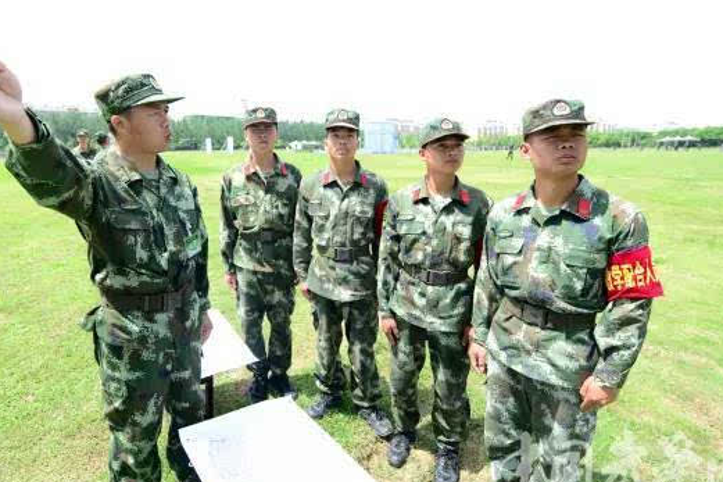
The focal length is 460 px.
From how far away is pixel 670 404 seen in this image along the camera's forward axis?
4511 mm

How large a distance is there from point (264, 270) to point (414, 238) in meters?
1.55

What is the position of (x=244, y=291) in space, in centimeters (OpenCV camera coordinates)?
(-110, 47, 421)

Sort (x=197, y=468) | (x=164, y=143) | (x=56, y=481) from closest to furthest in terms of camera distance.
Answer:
(x=197, y=468) < (x=164, y=143) < (x=56, y=481)

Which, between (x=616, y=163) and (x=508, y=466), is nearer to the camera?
(x=508, y=466)

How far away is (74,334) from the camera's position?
18.0 feet

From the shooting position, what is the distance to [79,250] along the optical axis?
30.5 ft

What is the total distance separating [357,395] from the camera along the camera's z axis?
3.98m

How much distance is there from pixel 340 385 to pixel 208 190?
15241 millimetres

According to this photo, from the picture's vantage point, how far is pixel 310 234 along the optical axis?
4.03m

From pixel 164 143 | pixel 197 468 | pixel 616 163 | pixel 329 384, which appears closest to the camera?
pixel 197 468

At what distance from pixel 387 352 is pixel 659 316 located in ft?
13.1

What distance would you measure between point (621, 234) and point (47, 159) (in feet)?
8.81

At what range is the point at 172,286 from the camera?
2.55 m

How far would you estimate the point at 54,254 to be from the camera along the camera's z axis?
29.4 ft

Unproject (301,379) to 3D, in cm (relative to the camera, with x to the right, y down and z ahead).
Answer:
(-62, 144, 468)

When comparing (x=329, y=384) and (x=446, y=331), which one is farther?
(x=329, y=384)

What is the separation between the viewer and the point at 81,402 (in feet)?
13.4

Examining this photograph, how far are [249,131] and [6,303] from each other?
5.07 m

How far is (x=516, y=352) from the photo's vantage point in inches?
107

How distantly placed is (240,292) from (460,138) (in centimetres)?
243

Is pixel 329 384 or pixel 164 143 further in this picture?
pixel 329 384

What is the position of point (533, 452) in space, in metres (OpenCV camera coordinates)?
(1.05, 1.29, 2.87)
